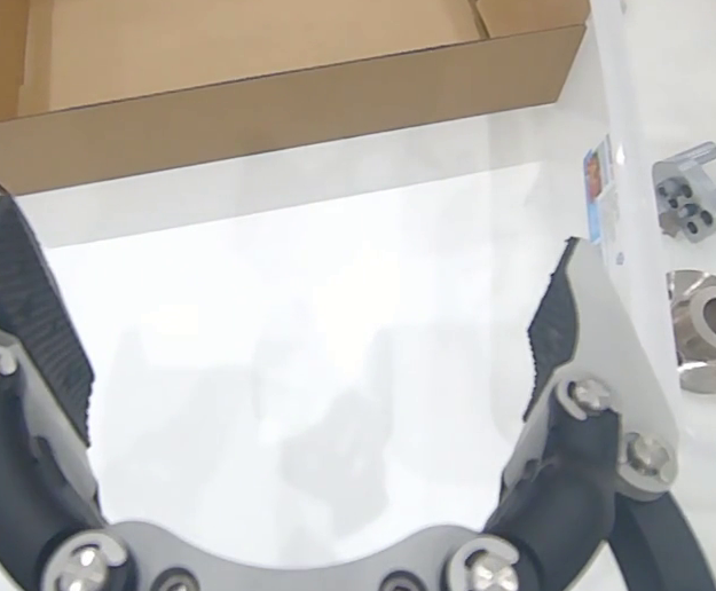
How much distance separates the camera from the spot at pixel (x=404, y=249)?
Looks like 11.0 in.
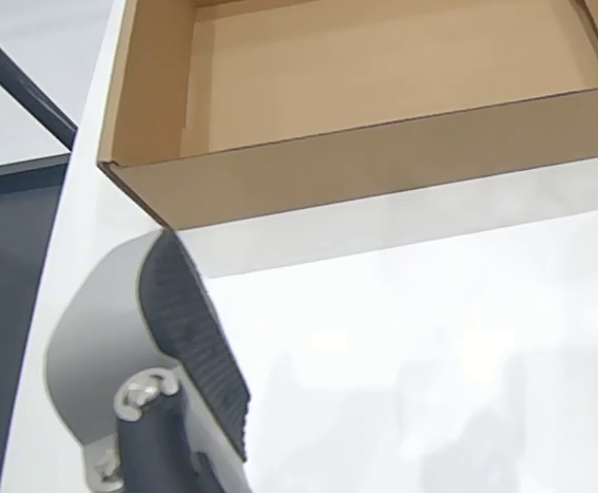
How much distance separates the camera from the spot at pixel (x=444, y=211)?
Looks like 11.0 in.
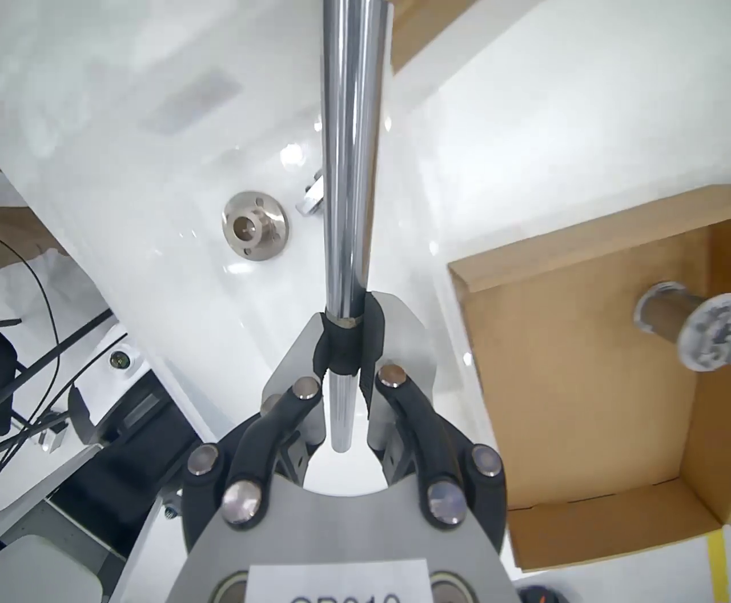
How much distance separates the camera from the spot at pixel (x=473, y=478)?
Looks like 2.5 in.
